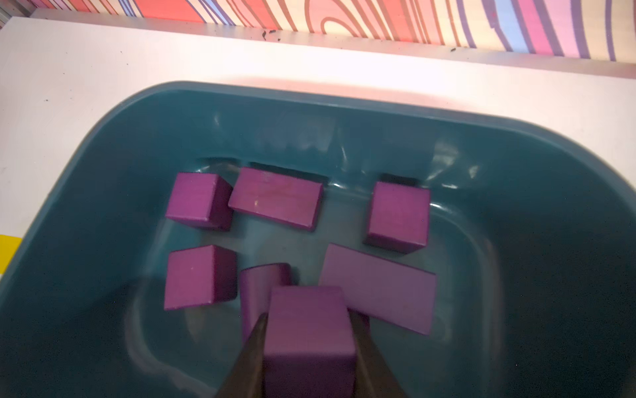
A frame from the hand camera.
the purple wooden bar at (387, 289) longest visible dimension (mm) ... 61
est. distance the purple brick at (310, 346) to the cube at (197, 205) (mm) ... 105
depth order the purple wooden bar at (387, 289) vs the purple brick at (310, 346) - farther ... purple wooden bar
